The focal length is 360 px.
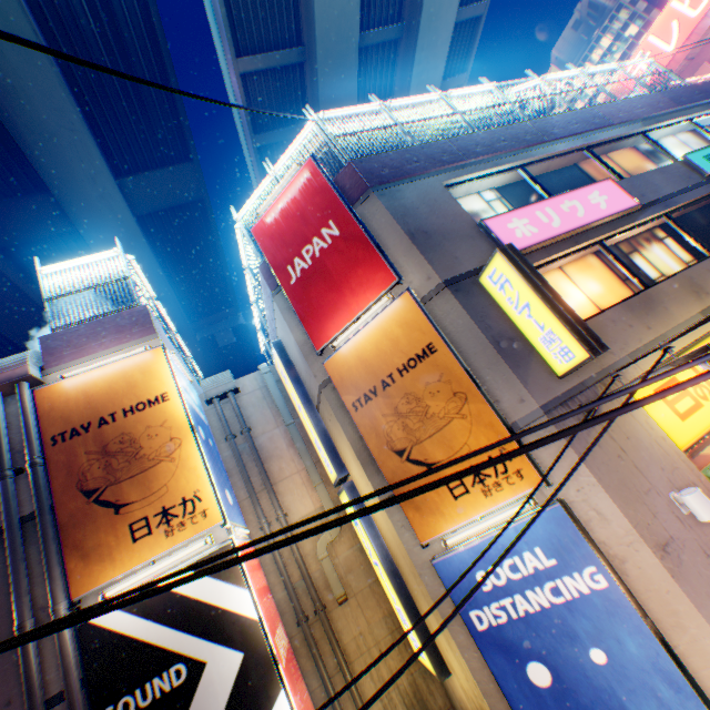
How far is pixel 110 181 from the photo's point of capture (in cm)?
1703

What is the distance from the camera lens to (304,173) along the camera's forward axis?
30.0 feet

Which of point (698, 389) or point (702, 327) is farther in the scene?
point (702, 327)

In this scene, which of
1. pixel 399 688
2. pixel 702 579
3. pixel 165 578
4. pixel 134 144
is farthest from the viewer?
pixel 134 144

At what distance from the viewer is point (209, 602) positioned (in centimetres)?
629

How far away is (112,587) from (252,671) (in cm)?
284

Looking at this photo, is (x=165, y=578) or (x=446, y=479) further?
(x=165, y=578)

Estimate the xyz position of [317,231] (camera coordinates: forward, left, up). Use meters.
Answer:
(8.77, 0.92, 3.06)

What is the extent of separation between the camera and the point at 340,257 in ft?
27.4

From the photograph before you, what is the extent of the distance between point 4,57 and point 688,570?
74.7 ft

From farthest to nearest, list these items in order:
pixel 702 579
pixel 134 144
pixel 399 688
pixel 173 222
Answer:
pixel 173 222, pixel 134 144, pixel 399 688, pixel 702 579

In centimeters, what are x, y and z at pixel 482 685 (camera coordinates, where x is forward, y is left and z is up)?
(633, -227, -589)

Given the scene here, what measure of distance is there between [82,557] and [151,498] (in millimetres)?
1352

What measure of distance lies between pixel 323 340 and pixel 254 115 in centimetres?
1619

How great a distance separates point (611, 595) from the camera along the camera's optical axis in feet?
17.4

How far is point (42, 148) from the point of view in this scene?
48.5 ft

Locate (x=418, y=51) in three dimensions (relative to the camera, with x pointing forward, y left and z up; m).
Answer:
(17.92, -3.22, 15.32)

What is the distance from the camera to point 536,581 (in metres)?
5.81

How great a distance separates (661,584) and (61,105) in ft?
73.9

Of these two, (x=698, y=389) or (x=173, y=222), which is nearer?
(x=698, y=389)

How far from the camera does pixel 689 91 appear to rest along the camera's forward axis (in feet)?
43.2

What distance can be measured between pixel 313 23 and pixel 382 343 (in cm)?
1574

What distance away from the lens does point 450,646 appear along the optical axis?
6969 mm
